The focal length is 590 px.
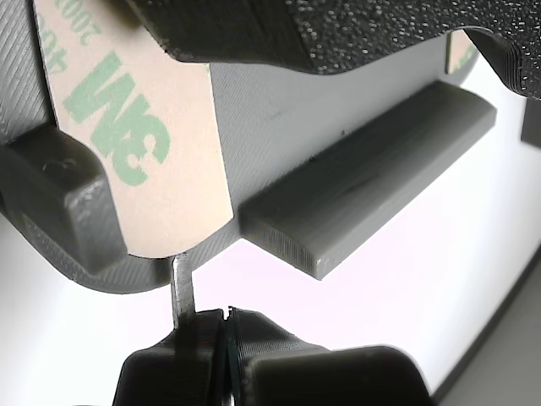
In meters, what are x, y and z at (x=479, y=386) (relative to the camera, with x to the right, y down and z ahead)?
(0.266, 0.228, 0.704)

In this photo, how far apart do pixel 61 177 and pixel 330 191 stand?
2.81 inches

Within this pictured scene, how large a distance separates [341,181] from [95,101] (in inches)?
2.48

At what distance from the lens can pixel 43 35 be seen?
2.70 inches

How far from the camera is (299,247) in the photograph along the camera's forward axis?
0.113 m

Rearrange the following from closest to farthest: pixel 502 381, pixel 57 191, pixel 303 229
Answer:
pixel 57 191, pixel 303 229, pixel 502 381

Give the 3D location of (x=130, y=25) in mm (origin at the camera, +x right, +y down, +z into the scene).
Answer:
(-22, -28, 80)

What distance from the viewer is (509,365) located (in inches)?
28.28

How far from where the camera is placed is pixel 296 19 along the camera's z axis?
0.061 meters

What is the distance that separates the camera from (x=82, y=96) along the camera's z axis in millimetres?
78

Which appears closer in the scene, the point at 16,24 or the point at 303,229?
the point at 16,24

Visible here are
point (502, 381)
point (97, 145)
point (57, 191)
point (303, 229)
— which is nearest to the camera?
point (57, 191)

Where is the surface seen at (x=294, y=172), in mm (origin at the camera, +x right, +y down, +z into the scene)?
(3, -10, 129)

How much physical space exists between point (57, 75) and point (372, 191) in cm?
7.5

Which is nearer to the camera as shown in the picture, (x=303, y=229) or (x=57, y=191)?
(x=57, y=191)

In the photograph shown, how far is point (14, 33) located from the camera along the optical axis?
0.217ft

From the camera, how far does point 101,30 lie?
3.00 inches

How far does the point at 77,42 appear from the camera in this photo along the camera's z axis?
2.90 inches

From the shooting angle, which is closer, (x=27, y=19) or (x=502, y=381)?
(x=27, y=19)

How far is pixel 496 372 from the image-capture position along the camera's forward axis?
71.5cm

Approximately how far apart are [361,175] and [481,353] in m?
0.688

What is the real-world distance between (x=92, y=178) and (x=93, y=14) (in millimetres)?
26
